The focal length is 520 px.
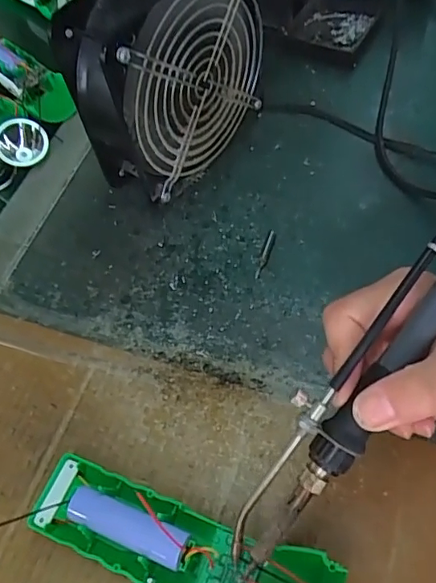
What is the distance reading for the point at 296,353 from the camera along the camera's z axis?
1.103ft

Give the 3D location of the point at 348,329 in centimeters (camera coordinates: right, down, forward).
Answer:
(5.9, 1.7, 24.0)

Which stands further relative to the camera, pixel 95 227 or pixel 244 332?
pixel 95 227

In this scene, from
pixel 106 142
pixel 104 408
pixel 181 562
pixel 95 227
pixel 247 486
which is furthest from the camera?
pixel 95 227

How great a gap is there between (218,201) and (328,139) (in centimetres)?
10.4

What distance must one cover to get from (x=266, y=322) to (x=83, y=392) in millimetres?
126

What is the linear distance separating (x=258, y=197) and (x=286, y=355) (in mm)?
128

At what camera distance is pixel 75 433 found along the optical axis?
315mm

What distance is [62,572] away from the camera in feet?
0.901

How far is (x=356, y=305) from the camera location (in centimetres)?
24.1

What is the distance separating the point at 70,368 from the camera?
336mm

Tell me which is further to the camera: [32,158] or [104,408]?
[32,158]

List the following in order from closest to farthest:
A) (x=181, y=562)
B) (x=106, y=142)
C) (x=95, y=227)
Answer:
(x=181, y=562)
(x=106, y=142)
(x=95, y=227)

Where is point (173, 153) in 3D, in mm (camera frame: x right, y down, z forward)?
(-32, -96, 367)

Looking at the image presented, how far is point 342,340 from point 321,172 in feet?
0.654

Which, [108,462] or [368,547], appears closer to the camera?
[368,547]

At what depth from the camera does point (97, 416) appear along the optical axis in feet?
1.048

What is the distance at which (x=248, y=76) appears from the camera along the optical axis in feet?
1.244

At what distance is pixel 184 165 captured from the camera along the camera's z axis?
385 millimetres

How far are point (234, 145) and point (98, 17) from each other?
149 millimetres

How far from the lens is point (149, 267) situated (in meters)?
0.376

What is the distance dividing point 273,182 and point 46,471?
256mm

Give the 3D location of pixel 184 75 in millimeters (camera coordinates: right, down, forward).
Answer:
(-21, -135, 326)
